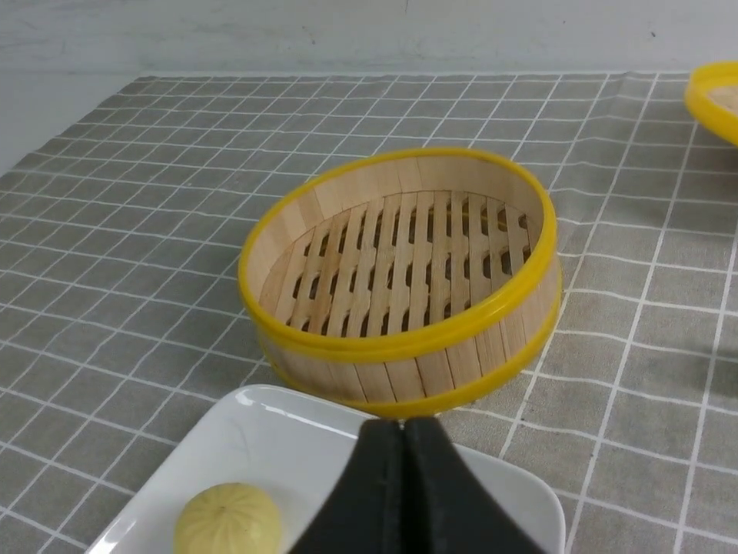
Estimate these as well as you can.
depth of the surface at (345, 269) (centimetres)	55
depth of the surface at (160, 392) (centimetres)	53
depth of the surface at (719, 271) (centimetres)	49
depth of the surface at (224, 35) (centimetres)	104
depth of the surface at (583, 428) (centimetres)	41
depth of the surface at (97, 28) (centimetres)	117
